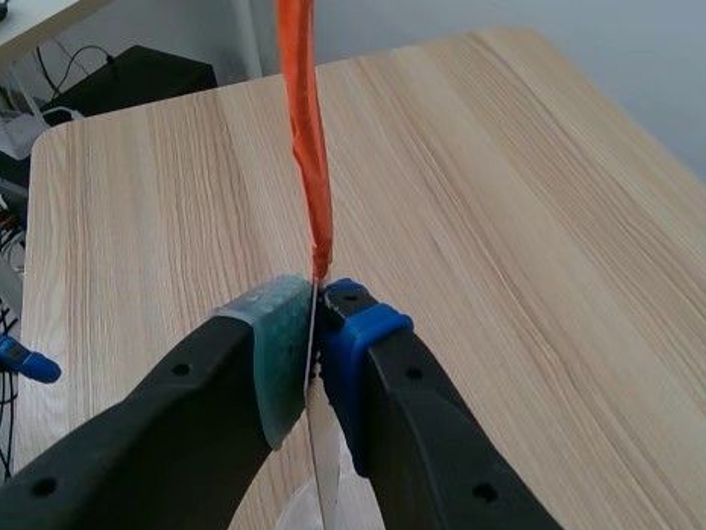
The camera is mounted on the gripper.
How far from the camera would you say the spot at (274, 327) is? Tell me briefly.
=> Maybe 10.8 cm.
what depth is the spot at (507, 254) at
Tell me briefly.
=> Somewhere near 49.3 cm.
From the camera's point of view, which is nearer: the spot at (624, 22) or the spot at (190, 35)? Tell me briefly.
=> The spot at (624, 22).
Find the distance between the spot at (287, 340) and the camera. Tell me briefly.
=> Somewhere near 11.3 cm.
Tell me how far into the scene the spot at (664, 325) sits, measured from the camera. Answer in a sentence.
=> Its depth is about 43.5 cm.
